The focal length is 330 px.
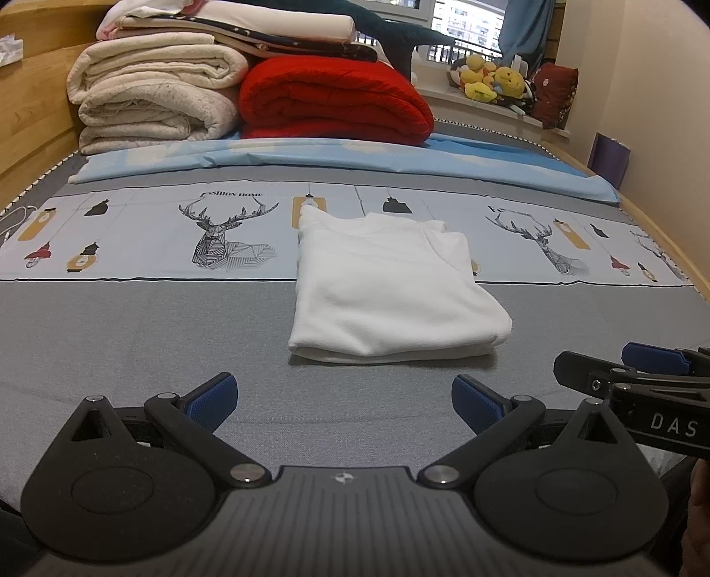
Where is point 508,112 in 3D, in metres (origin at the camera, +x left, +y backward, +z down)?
(-0.787, -1.280, -0.897)

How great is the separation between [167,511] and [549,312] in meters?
0.514

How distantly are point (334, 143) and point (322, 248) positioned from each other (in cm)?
56.0

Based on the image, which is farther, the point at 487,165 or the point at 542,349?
the point at 487,165

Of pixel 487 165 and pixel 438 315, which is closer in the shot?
pixel 438 315

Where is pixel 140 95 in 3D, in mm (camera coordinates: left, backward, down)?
(580, -664, -570)

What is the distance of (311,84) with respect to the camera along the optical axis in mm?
748

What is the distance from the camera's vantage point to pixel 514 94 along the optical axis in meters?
1.276

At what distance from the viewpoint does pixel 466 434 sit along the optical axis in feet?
0.930

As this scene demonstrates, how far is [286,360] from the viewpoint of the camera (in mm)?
333

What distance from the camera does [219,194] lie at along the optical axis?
1.941ft

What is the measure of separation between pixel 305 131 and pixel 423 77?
3.312 feet

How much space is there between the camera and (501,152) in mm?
1074

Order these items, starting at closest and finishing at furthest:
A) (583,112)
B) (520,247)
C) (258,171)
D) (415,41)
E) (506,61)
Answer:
(520,247) → (258,171) → (415,41) → (583,112) → (506,61)

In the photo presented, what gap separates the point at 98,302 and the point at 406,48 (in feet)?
3.635

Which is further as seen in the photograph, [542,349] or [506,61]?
[506,61]

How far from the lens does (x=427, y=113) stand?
860 mm

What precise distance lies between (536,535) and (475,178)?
90.4cm

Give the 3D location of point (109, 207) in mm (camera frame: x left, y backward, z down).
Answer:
(488, -531, -184)

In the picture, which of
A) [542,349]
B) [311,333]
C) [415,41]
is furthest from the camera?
[415,41]

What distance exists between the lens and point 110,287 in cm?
37.6

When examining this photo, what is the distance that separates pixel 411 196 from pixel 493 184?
1.010ft

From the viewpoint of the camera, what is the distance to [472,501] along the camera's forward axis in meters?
0.051
